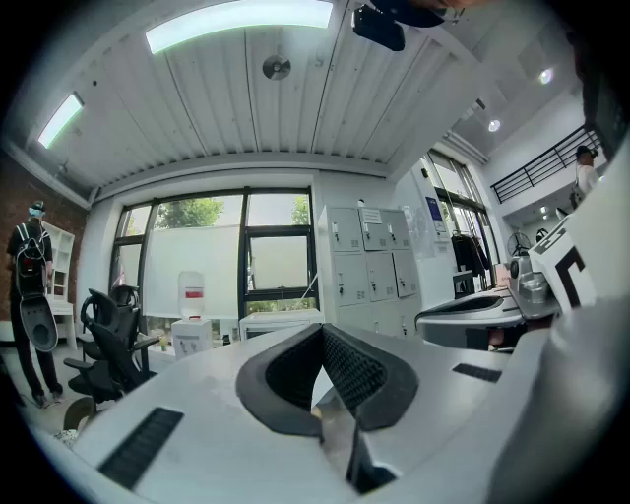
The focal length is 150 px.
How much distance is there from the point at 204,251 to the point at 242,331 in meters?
1.599

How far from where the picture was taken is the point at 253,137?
147.5 cm

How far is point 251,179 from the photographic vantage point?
182.0 cm

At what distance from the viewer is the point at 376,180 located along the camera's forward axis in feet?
6.870

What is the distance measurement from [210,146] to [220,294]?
1919mm

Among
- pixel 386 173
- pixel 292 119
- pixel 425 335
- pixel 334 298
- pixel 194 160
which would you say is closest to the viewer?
pixel 425 335

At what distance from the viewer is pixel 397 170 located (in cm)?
192.5

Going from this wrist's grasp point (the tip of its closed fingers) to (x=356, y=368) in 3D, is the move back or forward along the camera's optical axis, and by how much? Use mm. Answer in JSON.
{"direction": "back", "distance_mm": 45}

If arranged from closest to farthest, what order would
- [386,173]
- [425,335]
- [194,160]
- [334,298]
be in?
[425,335] < [334,298] < [194,160] < [386,173]

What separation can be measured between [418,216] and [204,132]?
124.92 inches

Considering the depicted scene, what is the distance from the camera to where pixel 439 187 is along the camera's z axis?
2.810 metres

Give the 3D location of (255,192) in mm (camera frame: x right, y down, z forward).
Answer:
(-929, -865, 1996)

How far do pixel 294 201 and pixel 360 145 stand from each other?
48.73 inches

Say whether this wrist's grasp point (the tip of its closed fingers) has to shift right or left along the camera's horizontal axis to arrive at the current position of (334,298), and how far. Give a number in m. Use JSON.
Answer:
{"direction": "right", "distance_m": 0.111}

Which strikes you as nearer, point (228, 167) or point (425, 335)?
point (425, 335)

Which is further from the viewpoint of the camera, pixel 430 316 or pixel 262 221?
pixel 262 221

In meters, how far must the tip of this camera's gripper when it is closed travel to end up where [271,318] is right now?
0.702

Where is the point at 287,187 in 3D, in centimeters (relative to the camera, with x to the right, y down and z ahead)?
(-46.6, -96.1, 210.6)

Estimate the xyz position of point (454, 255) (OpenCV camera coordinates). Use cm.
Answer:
(234.3, 6.9, 206.0)

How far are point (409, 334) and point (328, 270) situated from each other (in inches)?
39.10

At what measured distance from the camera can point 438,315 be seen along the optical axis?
122 mm

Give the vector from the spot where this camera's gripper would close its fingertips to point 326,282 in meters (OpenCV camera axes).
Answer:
(0.061, 0.236, 1.278)

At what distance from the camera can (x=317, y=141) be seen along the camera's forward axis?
1.688 m

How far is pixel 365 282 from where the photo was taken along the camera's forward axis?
121.4cm

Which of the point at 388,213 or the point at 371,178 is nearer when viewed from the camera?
the point at 388,213

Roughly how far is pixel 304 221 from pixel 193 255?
1.600m

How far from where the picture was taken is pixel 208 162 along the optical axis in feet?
5.036
